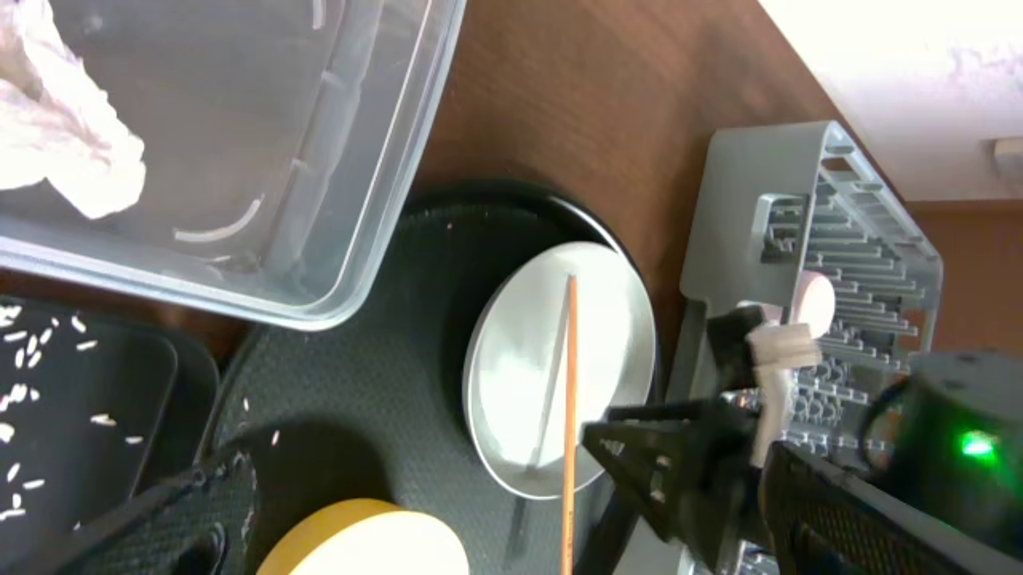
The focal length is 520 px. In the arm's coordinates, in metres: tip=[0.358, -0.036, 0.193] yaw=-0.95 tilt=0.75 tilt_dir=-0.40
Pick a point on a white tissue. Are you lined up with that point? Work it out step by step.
White tissue: pixel (69, 144)
Where the gripper would land if lowered vertically: (253, 326)
Offset right in the image ≈ -0.063 m
Offset up in the image ≈ 0.072 m
Image right, in the arm's axes = (cos(yaw), sin(yaw)) = (cos(-0.95), sin(-0.95)) = (0.582, -0.813)
Image up, in the arm's axes = (-sin(yaw), cos(yaw)) = (0.813, 0.582)
Move = offset right × image right + offset up × image up = -0.063 × (0.582, -0.813) + 0.072 × (0.813, 0.582) = (0.022, 0.093) m
Goal = tip + move = (0.358, -0.036) + (0.022, 0.093) = (0.380, 0.057) m
Distance to move = √(0.022² + 0.093²) = 0.096 m
Lined up (within 0.02 m)? 0.096 ≥ 0.02, so no
